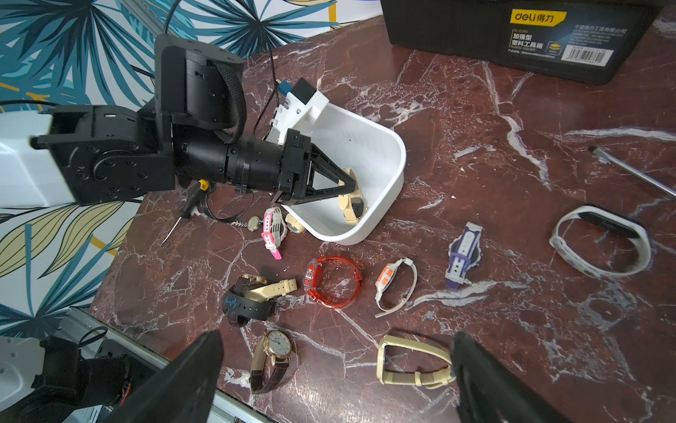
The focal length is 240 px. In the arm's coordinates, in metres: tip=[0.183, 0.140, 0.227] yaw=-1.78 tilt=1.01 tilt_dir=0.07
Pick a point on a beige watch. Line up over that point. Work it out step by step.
Beige watch: pixel (430, 379)
Spot straight below the gripper: (403, 344)
Error right in the image ≈ 0.021 m
Error up in the image ≈ -0.030 m
Image right, in the arm's axes = (cos(yaw), sin(yaw)) = (cos(-1.78), sin(-1.78)) = (-0.208, -0.978)
Image up, in the arm's axes = (-sin(yaw), cos(yaw)) = (0.978, -0.208)
Move = error right × image right + error up × image up = 0.021 × (-0.208, -0.978) + (-0.030) × (0.978, -0.208) = (-0.034, -0.014) m
Goal = tip + move = (0.183, 0.140) + (-0.034, -0.014) = (0.149, 0.126) m
Length of the move = √((-0.034)² + (-0.014)²) = 0.037 m
Already lined up (within 0.02 m)? 0.037 ≥ 0.02, so no
